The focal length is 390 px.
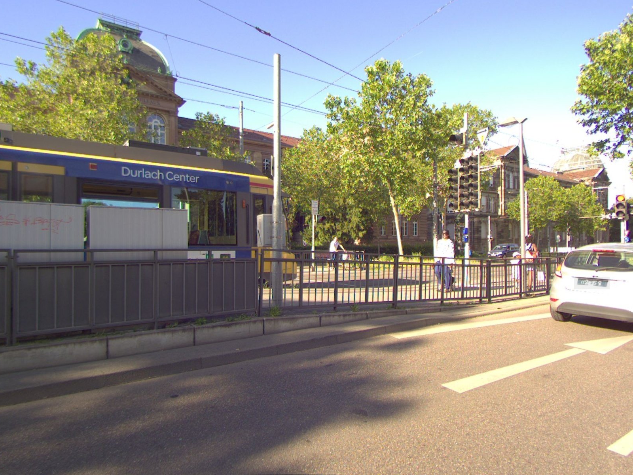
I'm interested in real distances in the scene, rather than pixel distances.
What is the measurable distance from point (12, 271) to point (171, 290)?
64.5 inches

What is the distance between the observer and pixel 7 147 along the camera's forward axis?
21.8 feet

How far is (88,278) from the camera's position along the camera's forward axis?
4.20 metres

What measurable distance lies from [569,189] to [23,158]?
8493 centimetres

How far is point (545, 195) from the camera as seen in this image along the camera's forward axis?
217ft

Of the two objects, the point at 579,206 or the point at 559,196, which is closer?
the point at 559,196

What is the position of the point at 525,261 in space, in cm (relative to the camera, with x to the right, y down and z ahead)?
(530, 59, 1024)

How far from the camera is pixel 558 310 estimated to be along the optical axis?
7407 millimetres

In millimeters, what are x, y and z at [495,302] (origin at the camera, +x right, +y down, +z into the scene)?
(3919, 1371, 8797)

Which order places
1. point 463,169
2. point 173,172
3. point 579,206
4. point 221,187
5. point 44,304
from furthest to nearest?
1. point 579,206
2. point 463,169
3. point 221,187
4. point 173,172
5. point 44,304

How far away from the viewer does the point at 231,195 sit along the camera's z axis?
30.5ft

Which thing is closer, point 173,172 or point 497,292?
point 173,172

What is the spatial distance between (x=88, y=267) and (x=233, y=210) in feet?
17.2

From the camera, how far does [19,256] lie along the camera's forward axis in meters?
3.91

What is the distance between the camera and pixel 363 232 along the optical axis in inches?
1981

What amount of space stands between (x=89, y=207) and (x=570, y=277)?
7463 millimetres

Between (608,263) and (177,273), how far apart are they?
25.7 ft

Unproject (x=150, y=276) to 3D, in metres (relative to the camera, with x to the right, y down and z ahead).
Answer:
(-1.99, 0.45, 4.57)

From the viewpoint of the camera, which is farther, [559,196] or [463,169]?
[559,196]

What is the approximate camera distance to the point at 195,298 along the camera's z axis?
498 cm

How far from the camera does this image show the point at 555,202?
214 feet

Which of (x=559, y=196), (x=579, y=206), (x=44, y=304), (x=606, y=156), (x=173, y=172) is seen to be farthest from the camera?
(x=579, y=206)

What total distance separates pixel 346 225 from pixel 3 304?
151ft
